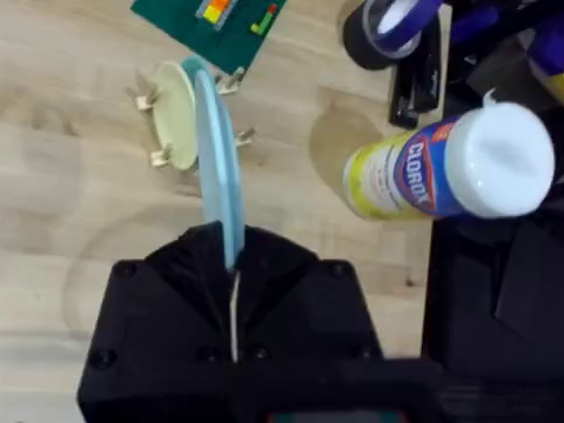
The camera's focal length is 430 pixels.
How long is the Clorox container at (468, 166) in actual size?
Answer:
22 centimeters.
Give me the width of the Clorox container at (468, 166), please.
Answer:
10 centimeters.
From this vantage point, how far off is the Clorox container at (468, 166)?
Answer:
40 centimeters.
